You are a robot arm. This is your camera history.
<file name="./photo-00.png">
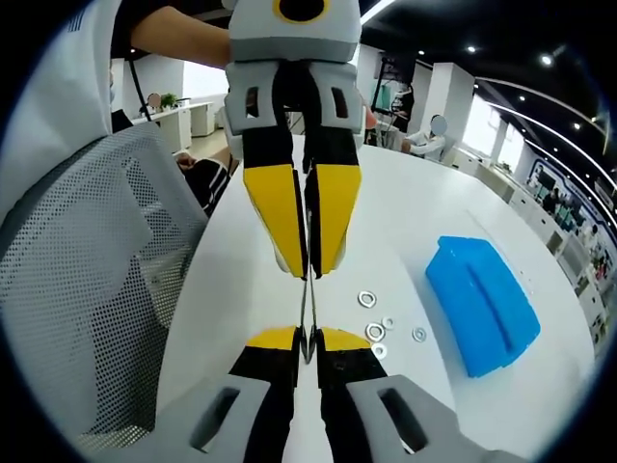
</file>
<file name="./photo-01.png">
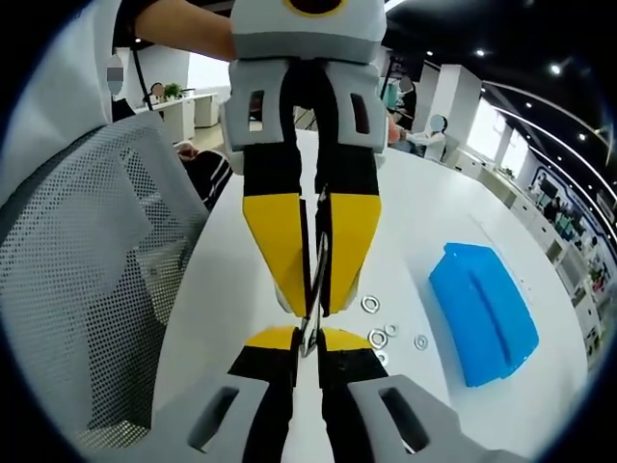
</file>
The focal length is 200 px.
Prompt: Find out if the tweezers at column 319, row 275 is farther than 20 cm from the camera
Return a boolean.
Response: False

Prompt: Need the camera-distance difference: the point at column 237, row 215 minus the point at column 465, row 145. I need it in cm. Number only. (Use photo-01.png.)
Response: -290

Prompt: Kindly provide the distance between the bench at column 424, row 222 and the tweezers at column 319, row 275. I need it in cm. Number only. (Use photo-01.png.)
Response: 32

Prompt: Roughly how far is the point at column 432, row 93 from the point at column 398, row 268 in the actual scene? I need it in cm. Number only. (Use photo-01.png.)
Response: 506

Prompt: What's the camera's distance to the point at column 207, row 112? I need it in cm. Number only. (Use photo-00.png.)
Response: 304

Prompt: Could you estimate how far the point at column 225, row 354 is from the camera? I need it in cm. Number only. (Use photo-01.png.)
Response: 13

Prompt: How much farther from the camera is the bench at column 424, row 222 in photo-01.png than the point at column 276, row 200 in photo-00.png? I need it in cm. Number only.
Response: 25

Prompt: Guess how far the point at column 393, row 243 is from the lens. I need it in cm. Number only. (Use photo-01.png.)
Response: 26

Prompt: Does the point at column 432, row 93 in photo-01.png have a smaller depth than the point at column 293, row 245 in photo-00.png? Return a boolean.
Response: False

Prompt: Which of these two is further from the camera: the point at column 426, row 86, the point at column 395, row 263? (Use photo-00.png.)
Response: point at column 426, row 86

